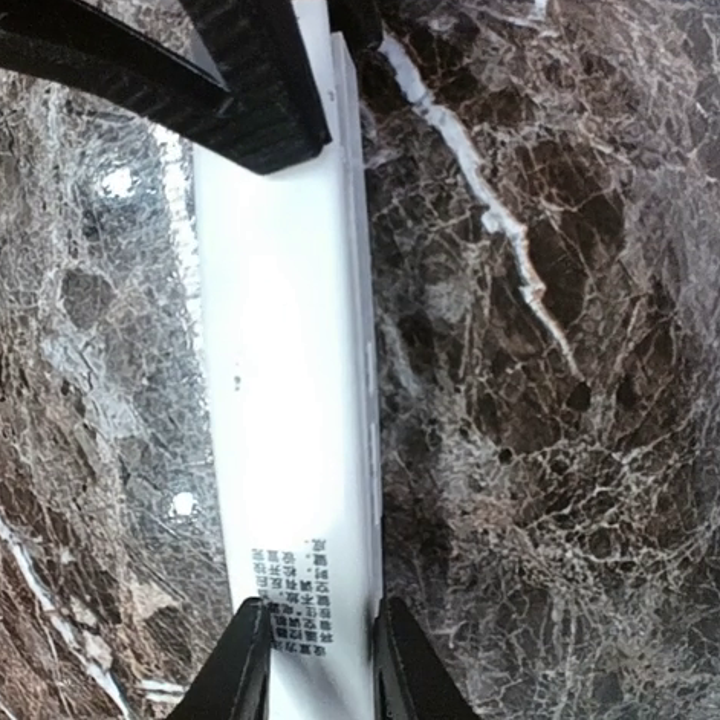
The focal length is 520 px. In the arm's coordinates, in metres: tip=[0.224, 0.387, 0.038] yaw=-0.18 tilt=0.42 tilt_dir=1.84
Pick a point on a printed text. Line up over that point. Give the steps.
Printed text: at (303, 610)
Spot straight below the gripper: (325, 620)
Offset right in the picture: about -0.005 m
Offset up in the picture: about 0.003 m
Picture right, in the arm's axes = (cos(yaw), sin(yaw)) = (cos(-0.18), sin(-0.18)) = (0.984, -0.179)
Picture up, in the arm's axes = (-sin(yaw), cos(yaw)) = (0.179, 0.984)
Move = offset right * picture right + offset up * picture up = -0.005 * (0.984, -0.179) + 0.003 * (0.179, 0.984) = (-0.004, 0.004) m
New position = tip + move = (0.224, 0.387) + (-0.004, 0.004) = (0.220, 0.391) m
Length of the move = sqrt((-0.004)^2 + 0.004^2) = 0.006 m
Lined up before moving (within 0.02 m)? 0.006 < 0.02, so yes
